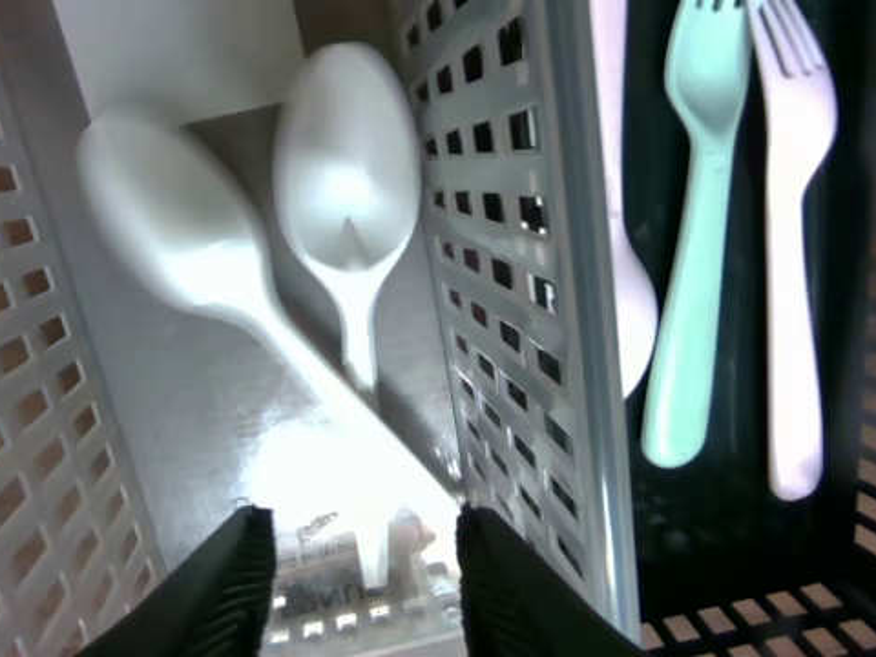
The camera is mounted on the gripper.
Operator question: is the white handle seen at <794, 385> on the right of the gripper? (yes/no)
yes
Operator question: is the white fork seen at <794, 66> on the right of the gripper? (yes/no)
yes
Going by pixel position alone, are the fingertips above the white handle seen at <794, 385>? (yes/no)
no
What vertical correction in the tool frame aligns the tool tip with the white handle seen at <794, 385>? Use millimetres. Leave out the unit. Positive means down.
26
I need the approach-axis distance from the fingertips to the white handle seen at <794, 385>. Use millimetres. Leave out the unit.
89
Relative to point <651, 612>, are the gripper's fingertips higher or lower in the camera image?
higher
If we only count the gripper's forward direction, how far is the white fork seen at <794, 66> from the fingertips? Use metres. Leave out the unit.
0.105
